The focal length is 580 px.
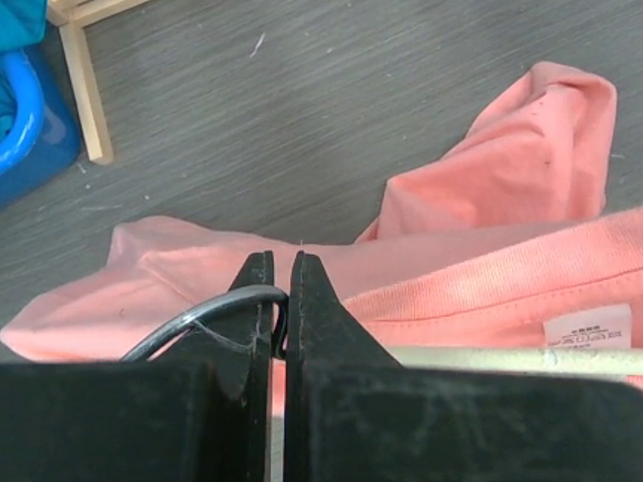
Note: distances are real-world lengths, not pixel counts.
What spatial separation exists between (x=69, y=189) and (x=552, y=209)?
38.9 centimetres

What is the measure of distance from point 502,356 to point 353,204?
0.32m

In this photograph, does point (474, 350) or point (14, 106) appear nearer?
point (474, 350)

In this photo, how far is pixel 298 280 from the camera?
12.2 centimetres

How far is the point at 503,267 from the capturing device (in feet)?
0.58

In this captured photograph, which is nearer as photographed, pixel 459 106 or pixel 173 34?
pixel 459 106

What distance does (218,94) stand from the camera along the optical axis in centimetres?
48.5

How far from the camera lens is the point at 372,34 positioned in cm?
47.4

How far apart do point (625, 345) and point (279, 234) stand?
32.5cm

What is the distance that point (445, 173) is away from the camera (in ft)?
1.42

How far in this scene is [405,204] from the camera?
0.44 m

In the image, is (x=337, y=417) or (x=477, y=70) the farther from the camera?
(x=477, y=70)

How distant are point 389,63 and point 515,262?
33.0 centimetres

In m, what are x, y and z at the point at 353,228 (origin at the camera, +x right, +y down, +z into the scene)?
(0.025, -0.011, 0.466)

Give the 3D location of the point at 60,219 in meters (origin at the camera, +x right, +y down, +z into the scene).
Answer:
(-0.228, -0.019, 0.494)

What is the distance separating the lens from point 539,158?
15.83 inches

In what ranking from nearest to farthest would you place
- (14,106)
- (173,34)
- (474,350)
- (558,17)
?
1. (474,350)
2. (14,106)
3. (558,17)
4. (173,34)

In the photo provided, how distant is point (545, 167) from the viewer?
402mm

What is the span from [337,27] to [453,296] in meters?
0.36

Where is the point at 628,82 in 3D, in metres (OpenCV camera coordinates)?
(0.234, -0.121, 0.449)

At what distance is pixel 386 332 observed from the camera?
0.600 ft

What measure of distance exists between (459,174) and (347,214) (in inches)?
3.62

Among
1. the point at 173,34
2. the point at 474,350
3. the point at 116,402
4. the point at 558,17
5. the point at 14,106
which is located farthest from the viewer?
the point at 173,34
